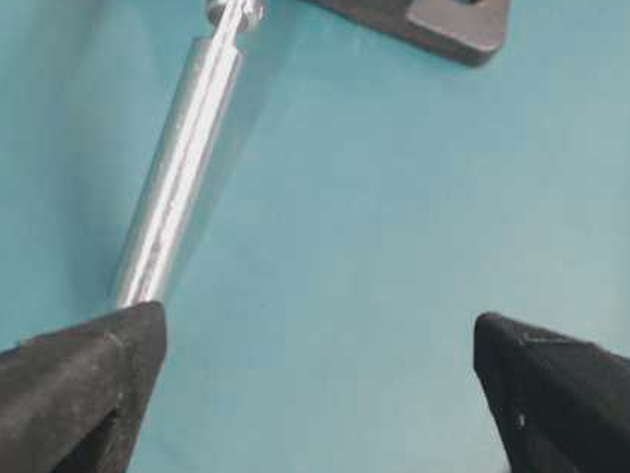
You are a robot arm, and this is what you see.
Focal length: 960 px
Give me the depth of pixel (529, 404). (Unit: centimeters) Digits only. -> 13.9
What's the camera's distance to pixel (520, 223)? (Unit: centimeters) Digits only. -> 27.2
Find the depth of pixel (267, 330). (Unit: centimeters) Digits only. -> 23.0
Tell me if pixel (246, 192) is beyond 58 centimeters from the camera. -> no
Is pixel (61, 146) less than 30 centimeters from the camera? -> yes
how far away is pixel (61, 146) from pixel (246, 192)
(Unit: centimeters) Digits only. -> 4.6
